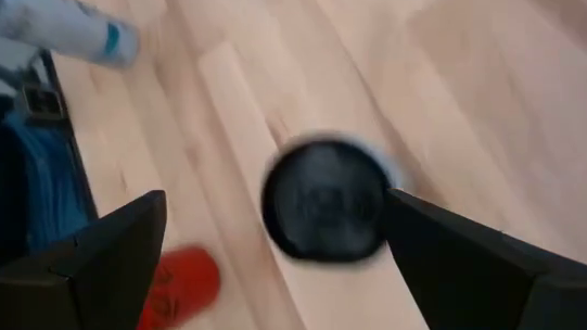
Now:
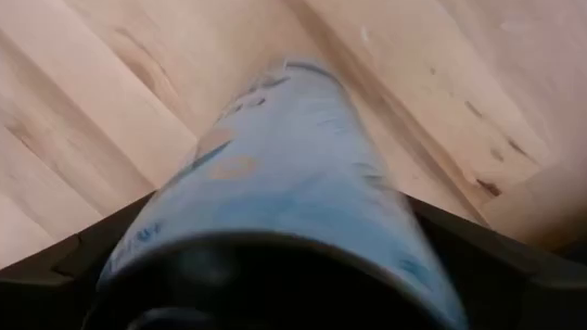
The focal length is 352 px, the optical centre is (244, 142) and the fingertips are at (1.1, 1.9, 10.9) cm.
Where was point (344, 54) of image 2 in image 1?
[397, 141]
